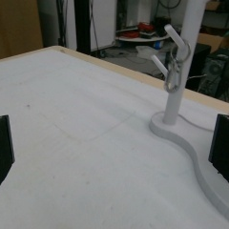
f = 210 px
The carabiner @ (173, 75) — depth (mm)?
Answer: 294 millimetres
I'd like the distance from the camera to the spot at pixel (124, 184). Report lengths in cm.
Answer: 25.7 centimetres
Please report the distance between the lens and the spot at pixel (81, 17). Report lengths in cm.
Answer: 148.7 centimetres
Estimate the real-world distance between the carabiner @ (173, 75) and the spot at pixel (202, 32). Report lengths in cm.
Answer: 256.7 centimetres
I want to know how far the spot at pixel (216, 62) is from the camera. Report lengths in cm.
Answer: 168.1 centimetres
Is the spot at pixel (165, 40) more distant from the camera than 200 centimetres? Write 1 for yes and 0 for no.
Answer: 1
